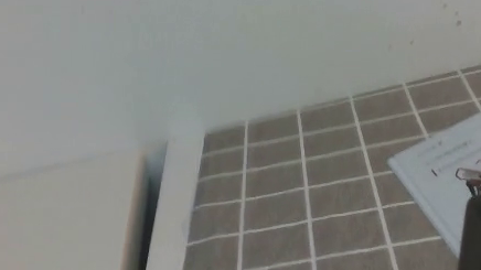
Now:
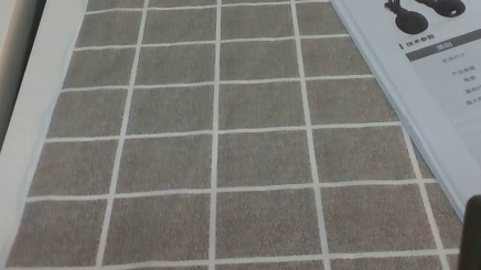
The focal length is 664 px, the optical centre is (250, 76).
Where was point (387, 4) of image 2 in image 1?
hidden
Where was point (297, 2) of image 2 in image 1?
[384, 207]
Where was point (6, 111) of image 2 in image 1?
out of view
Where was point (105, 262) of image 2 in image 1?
out of view
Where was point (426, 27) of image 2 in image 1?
out of view
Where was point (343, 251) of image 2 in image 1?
out of view
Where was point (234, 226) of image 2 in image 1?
out of view
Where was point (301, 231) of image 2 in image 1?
out of view
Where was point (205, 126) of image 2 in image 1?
out of view
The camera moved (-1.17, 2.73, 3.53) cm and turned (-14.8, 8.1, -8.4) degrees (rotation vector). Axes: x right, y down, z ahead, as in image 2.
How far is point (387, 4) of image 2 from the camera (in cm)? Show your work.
Same point in image 1: hidden, so can't triangulate
Depth ~ 44.3 cm
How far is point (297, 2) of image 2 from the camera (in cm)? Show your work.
Same point in image 1: (384, 207)
Lens distortion: small
Corrected for the turn = (384, 207) rotated by (14.8, -8.1, 8.4) degrees = (279, 44)
Disparity in y = 44 - 2 = 42 px
Pixels from centre = 44 - 76 = -32 px
Depth = (focal length * move down - pixels from centre * move ahead) / disparity = (664 * 2.73 - (-32) * 3.53) / 42 = (1812.72 - (-112.96)) / 42 = 1925.68 / 42 = 45.8 cm
